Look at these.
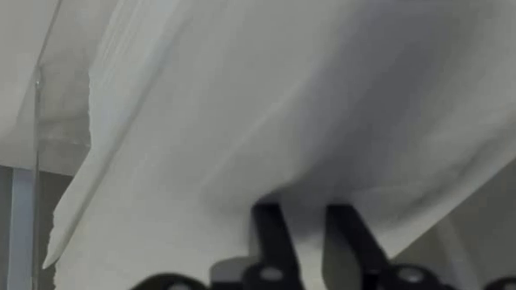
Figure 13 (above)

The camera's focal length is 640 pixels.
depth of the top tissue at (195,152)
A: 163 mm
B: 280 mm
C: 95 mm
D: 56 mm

A

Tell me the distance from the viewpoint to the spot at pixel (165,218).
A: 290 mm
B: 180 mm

B

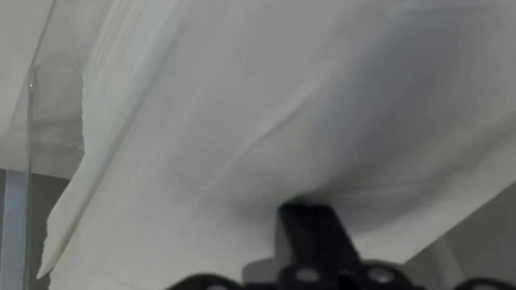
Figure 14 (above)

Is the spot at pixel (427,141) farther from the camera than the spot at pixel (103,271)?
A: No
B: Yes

A

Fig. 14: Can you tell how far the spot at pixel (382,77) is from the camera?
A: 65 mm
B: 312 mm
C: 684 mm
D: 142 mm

D

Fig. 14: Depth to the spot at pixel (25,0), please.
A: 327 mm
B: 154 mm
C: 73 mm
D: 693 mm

A

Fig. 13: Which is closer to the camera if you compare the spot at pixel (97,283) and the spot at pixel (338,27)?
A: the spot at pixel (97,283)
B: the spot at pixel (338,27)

B

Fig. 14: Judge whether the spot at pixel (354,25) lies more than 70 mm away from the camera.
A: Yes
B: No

A

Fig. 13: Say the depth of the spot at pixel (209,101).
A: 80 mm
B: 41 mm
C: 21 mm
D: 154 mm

D

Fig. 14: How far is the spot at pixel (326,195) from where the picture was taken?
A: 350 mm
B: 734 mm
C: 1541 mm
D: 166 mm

D

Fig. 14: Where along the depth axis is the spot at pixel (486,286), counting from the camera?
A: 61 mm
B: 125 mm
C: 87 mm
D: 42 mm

B

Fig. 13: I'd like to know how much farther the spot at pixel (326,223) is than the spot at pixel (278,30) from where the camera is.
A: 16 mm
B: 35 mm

B

